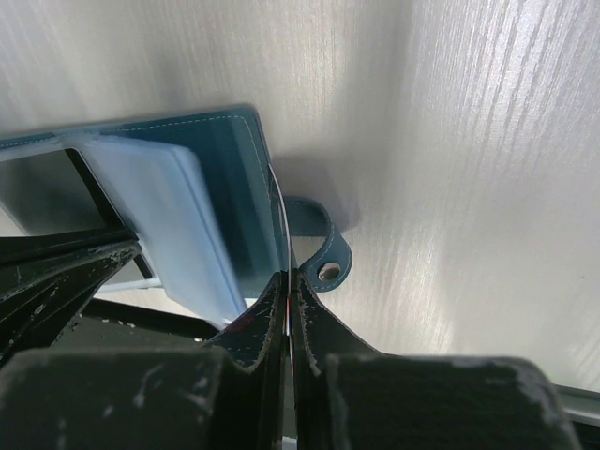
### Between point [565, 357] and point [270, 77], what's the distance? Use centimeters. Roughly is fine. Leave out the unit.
19

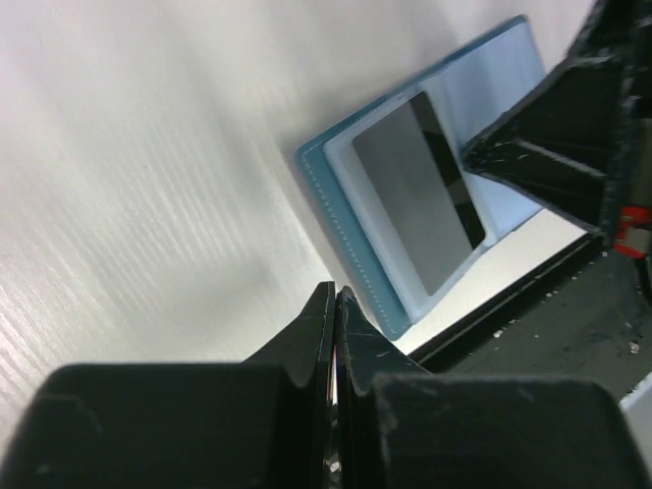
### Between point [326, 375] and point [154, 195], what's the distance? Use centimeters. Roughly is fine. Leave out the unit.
12

